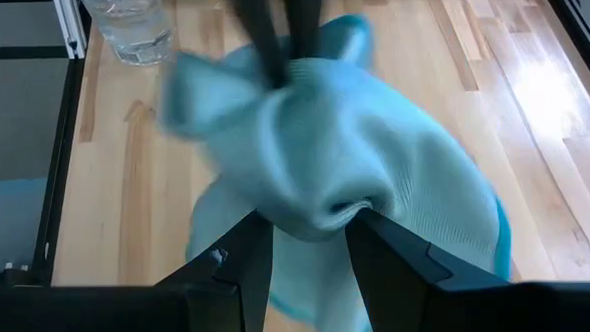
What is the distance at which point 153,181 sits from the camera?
0.371 meters

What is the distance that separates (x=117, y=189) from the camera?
364mm

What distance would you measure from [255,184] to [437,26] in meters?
0.518

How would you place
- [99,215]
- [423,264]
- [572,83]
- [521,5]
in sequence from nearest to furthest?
[423,264]
[99,215]
[572,83]
[521,5]

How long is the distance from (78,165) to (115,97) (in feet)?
0.321

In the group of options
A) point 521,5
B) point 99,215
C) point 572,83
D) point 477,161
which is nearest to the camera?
point 99,215

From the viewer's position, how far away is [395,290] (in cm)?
7.4

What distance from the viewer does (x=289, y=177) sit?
0.308 ft

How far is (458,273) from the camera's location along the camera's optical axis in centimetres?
6.4

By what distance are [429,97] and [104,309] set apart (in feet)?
1.559

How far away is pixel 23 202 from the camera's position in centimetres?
35.3

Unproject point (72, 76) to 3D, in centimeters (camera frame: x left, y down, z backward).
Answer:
(29.1, -11.7, -41.5)

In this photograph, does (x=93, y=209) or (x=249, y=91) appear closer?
(x=249, y=91)

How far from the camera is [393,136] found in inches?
4.09

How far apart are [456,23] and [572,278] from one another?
0.380 meters

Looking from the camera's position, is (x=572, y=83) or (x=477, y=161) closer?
(x=477, y=161)

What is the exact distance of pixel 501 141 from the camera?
43.0cm

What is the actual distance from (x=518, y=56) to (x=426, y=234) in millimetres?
508

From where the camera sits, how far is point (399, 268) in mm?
72

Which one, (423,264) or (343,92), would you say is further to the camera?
(343,92)

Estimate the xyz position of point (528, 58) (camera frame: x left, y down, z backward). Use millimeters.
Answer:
(-350, -161, -493)

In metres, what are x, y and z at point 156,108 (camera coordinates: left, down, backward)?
(0.176, -0.073, -0.408)

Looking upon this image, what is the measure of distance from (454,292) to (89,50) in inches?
20.45
